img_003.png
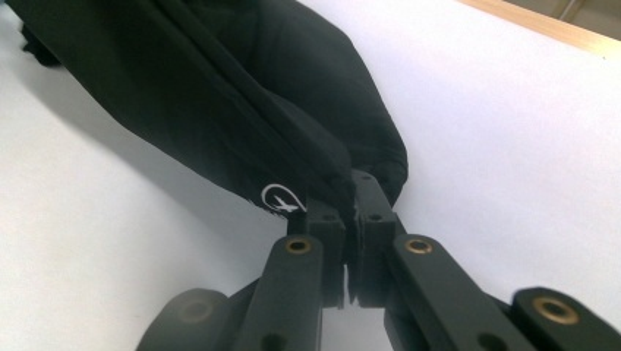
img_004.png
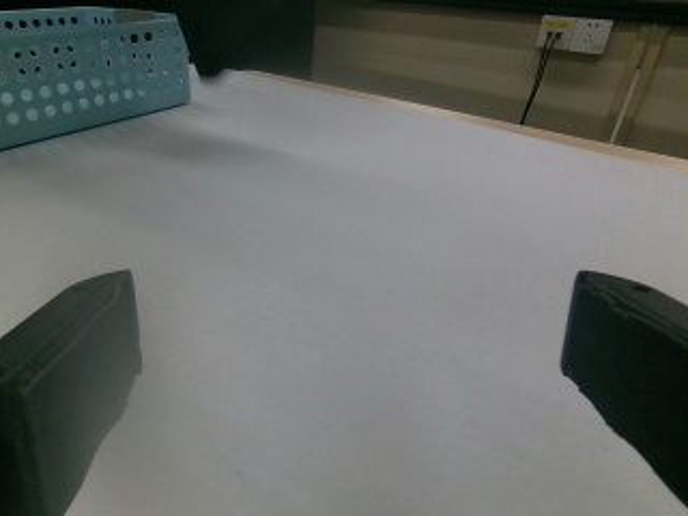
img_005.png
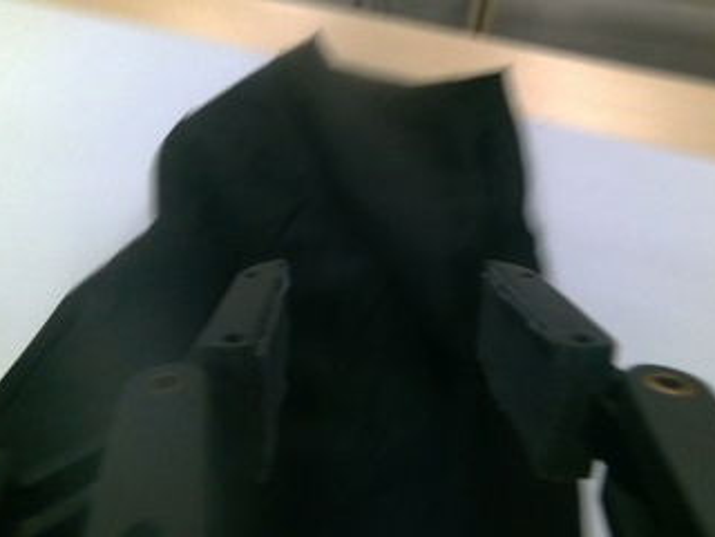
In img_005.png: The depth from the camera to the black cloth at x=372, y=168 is 22.8 cm.
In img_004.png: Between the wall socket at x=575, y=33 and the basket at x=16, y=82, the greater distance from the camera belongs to the wall socket.
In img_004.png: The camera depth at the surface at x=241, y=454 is 15.3 cm.
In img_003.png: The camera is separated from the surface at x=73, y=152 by 19.4 cm.
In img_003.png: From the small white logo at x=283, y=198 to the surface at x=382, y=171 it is 7.2 cm.
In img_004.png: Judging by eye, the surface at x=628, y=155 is 44.8 cm from the camera.
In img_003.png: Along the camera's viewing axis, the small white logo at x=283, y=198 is 11.8 cm out.
